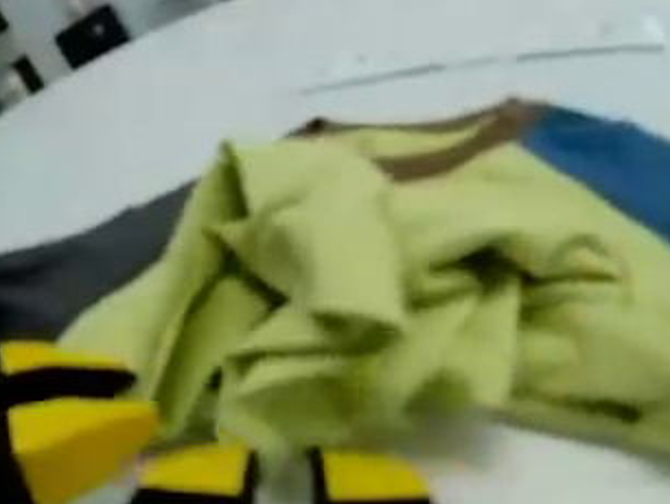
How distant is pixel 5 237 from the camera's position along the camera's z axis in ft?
1.242

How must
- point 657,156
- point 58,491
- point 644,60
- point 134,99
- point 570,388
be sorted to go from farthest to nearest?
point 134,99 > point 644,60 > point 657,156 > point 570,388 > point 58,491

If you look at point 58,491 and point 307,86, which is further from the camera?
point 307,86

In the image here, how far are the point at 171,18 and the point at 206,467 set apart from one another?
2974 millimetres

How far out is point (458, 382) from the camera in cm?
11.2

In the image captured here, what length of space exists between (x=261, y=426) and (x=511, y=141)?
0.177 metres

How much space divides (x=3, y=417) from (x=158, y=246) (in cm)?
16.6

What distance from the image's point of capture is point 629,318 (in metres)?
0.115

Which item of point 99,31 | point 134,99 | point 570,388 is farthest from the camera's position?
point 99,31

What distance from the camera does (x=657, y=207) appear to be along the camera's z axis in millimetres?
155

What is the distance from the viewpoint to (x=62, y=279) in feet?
0.869

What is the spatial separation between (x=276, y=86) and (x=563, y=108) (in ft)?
0.822

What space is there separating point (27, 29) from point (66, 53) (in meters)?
0.589

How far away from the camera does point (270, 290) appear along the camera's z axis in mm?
158

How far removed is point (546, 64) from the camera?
269mm

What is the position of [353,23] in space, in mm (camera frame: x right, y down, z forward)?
(26, -246, 455)

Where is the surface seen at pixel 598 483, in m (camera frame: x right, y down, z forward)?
(0.077, 0.065, 0.103)

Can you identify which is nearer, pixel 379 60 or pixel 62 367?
pixel 62 367

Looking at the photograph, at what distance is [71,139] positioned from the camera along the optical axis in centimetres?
53.9

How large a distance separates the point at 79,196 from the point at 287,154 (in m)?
0.323

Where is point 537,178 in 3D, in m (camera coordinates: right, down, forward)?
(0.091, -0.032, 0.191)

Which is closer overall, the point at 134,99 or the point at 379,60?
the point at 379,60

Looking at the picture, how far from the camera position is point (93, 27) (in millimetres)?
2067
